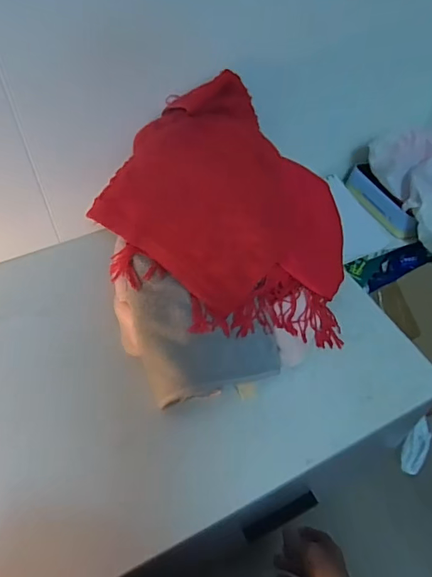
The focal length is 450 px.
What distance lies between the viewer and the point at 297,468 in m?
0.534

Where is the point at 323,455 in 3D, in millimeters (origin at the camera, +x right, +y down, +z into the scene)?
(130, 202, 551)

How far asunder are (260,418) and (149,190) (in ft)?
1.070

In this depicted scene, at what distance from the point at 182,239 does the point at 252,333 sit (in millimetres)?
158

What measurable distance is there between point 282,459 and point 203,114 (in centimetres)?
47.4

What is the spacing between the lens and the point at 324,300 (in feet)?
2.165

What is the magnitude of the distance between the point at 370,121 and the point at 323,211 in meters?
0.392

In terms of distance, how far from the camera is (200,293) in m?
0.604

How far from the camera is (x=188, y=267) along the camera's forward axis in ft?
1.973

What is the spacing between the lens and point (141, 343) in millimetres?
608

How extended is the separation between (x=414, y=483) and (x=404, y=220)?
502 mm

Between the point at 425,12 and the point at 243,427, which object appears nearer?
the point at 243,427

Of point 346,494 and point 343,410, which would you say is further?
point 346,494

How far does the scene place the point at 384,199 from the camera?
34.75 inches

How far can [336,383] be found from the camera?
61.6cm

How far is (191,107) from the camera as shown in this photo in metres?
0.641

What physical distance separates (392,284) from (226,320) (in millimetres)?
404

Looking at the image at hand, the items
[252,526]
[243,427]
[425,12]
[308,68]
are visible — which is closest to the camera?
[243,427]

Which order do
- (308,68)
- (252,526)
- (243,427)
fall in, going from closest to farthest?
(243,427) < (252,526) < (308,68)

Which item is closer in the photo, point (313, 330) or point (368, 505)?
point (313, 330)

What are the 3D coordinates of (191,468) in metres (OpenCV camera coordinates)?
(-0.029, 0.218, 0.552)

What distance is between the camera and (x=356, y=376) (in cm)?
62.3

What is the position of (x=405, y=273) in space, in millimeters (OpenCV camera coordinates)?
(356, -28, 854)
